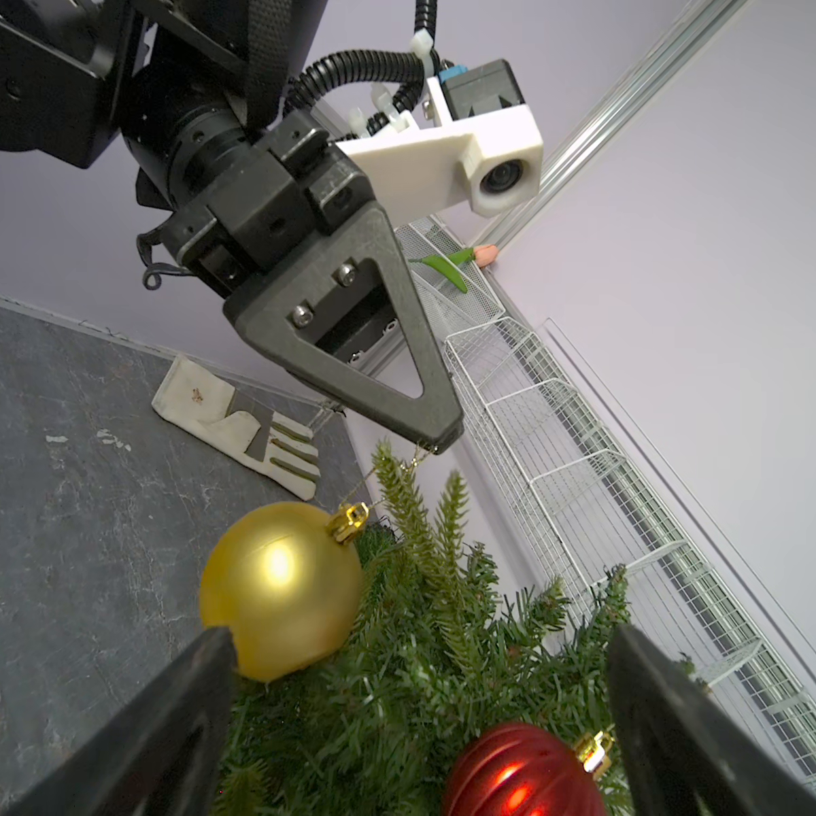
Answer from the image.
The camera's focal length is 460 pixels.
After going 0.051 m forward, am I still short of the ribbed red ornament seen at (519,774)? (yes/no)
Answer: no
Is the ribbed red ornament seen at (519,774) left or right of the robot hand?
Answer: right
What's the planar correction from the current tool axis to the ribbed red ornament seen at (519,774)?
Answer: right: 0.033 m, down: 0.086 m
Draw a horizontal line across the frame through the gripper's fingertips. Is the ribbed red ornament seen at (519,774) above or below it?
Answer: below
